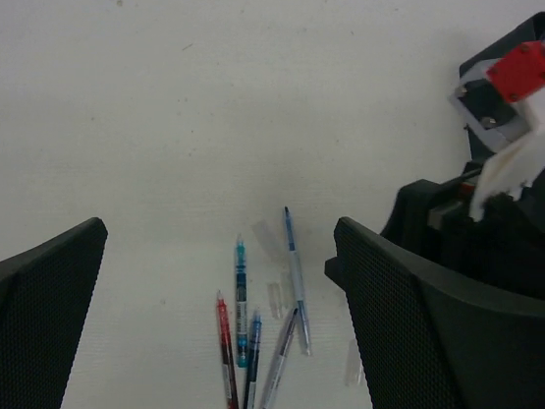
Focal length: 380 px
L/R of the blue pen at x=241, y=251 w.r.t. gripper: Right.
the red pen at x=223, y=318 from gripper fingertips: 236 millimetres.
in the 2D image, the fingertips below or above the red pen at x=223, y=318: Above.
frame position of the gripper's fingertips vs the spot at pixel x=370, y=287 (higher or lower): Higher.
